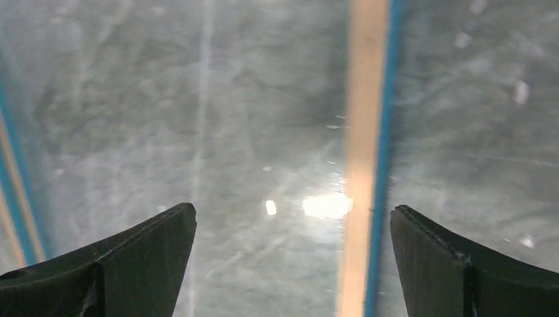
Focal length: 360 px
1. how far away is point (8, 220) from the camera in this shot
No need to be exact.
Close to 379 millimeters.
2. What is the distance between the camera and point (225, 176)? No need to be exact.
Point (225, 176) sits about 223 millimeters away.
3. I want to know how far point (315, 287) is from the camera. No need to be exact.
Approximately 216 millimeters.
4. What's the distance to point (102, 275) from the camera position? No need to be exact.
Looks like 85 millimeters.
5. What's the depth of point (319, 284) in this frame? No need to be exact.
Depth: 214 millimeters.
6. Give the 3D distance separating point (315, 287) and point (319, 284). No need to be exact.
4 millimeters
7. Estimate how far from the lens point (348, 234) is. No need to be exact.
The camera is 193 millimeters from point (348, 234).
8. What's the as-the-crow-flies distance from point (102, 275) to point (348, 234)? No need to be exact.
It's about 136 millimeters.
